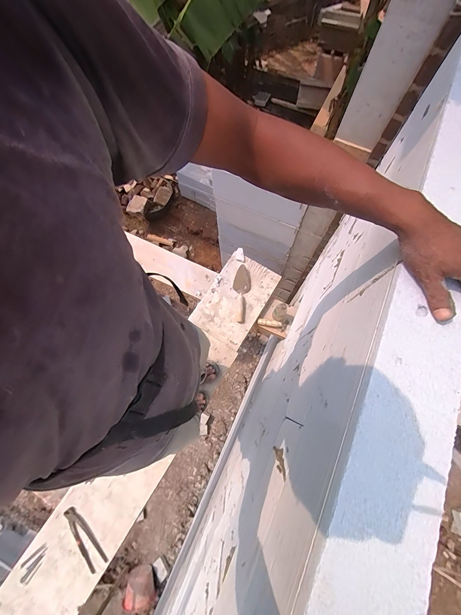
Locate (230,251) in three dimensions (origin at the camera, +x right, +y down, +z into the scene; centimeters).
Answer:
(1.0, -43.1, 203.9)

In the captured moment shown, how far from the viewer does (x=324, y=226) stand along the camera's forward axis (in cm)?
127.6

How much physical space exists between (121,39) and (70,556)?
1713mm

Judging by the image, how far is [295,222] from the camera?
54.43 inches

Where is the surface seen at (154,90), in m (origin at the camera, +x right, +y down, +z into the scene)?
(-0.062, -0.180, 0.221)

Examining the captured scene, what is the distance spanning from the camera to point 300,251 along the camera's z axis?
1.63 meters

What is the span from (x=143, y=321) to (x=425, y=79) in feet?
2.82

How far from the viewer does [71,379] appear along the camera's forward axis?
0.23 m

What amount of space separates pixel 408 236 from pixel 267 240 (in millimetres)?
1433

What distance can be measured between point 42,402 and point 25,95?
0.653 feet

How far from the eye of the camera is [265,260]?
193.0cm

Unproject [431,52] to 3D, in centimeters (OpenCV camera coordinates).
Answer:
(46.6, -59.0, 58.0)

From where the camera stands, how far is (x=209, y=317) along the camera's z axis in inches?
59.25

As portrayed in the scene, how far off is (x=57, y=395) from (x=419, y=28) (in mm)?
964

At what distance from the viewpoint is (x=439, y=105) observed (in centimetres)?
48.4

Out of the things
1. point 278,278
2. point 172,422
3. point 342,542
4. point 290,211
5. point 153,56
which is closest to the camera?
point 153,56

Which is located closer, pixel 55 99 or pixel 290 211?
pixel 55 99

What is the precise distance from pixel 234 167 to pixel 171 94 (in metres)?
0.12

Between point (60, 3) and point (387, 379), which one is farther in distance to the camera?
point (387, 379)

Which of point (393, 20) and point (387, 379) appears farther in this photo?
point (393, 20)

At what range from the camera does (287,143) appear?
1.015 ft

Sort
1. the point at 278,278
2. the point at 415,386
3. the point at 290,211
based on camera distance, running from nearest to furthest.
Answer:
1. the point at 415,386
2. the point at 290,211
3. the point at 278,278

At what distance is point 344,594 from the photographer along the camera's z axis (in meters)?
0.25
